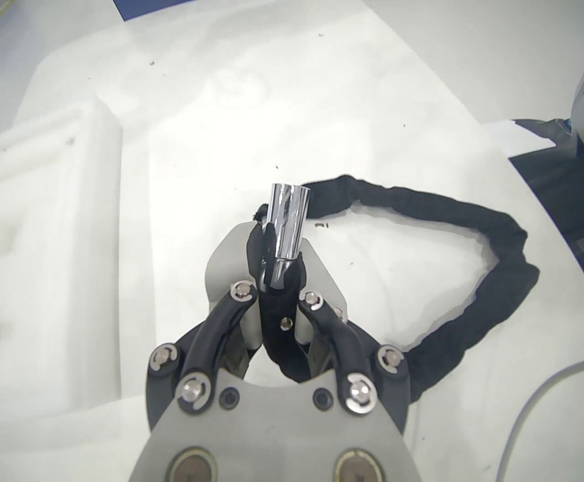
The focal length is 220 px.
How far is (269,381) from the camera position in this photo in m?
0.15

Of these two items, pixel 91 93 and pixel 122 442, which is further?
pixel 91 93

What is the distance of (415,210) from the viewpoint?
0.18 meters

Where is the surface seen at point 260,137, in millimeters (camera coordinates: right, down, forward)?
(-21, -118, 235)

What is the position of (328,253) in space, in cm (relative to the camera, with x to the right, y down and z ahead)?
(4.0, 0.6, 18.0)

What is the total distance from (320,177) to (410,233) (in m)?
0.09

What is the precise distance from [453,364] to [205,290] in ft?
0.61

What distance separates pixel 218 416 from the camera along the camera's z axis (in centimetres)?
5.5

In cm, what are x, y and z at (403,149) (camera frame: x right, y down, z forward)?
(12.5, -9.6, 21.4)

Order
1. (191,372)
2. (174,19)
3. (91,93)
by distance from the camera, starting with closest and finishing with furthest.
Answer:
(191,372)
(91,93)
(174,19)

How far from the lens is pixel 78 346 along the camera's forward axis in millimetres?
141

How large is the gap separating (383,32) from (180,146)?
1.100ft

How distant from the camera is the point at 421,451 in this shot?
0.423 feet

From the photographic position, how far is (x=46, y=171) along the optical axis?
206 mm

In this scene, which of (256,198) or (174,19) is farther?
(174,19)

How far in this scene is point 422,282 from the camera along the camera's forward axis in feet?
0.54

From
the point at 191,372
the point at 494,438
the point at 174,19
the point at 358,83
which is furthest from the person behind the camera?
the point at 174,19

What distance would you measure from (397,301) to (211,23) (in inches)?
19.50

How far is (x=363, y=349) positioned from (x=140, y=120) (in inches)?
13.36

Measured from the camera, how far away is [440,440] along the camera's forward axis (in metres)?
0.13

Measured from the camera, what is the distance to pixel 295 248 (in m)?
0.10

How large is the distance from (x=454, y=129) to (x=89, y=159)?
0.37 meters

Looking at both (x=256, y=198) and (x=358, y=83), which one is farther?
(x=358, y=83)
